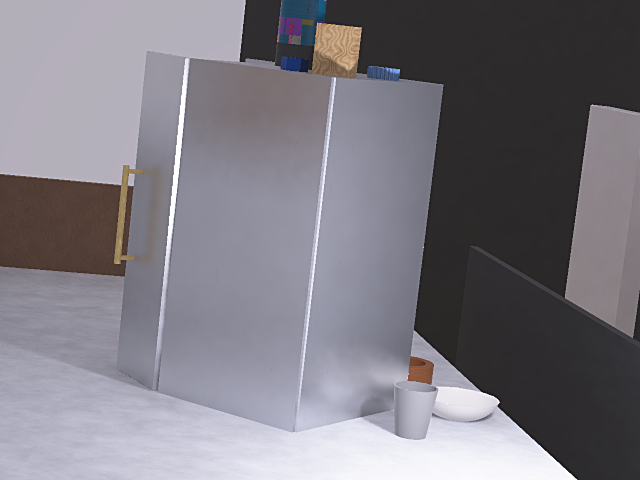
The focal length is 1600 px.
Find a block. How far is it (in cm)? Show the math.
Position in the image: (336, 50)
Edge pixels: (333, 75), (339, 25)
Size in pixels = √((339 - 333)² + (75 - 25)²) = 50 px
True size ≈ 7.8 cm
Depth = focal length × true size / size in pixels = 1600 × 7.8 / 50 = 249.6 cm
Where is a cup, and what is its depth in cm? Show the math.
Position in the image: (413, 408)
Edge pixels: (394, 410), (432, 410)
Size in pixels = 432 - 394 = 38 px
True size ≈ 6.0 cm
Depth = focal length × true size / size in pixels = 1600 × 6.0 / 38 = 252.6 cm
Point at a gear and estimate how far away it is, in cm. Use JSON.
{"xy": [383, 73], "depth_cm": 260.7}
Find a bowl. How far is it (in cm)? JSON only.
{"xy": [463, 404], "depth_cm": 278.6}
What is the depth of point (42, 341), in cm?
296.5
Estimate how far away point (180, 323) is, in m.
2.638
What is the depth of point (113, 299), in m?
3.459
